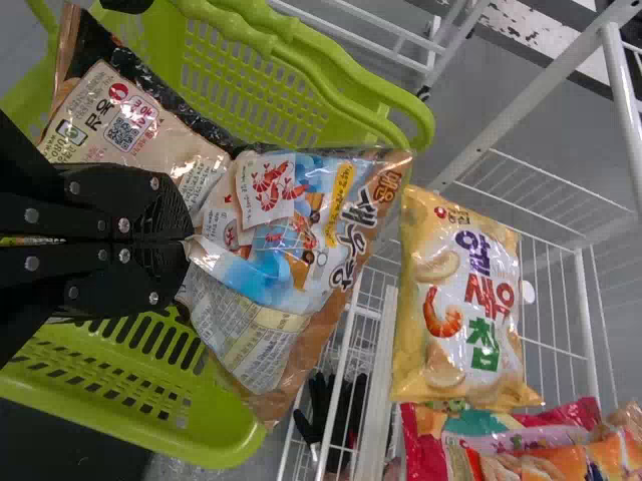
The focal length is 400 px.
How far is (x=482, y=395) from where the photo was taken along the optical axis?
0.40 metres

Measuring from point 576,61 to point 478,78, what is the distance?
1.50 m

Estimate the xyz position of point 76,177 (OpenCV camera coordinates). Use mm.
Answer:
(-72, -17, 113)

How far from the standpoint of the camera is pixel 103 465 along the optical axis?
605 mm

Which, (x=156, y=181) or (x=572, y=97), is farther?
(x=572, y=97)

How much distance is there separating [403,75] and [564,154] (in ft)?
2.73

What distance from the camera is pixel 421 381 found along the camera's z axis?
0.38 metres

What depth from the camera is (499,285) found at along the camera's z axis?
0.44m

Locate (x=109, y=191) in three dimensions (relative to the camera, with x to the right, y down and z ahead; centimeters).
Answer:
(-6.9, -1.5, 12.5)

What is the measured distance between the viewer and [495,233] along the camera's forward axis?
47.8 cm

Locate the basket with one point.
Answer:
[190, 441]

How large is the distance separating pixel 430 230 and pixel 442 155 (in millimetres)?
1138

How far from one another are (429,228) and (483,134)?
13.3cm

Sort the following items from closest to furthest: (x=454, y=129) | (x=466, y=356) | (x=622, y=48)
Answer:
(x=622, y=48) → (x=466, y=356) → (x=454, y=129)

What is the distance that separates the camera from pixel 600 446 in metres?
0.34

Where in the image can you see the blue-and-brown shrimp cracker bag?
(292, 225)

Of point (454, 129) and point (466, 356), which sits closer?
point (466, 356)

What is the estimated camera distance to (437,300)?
406 millimetres

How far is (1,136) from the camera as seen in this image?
9.3cm
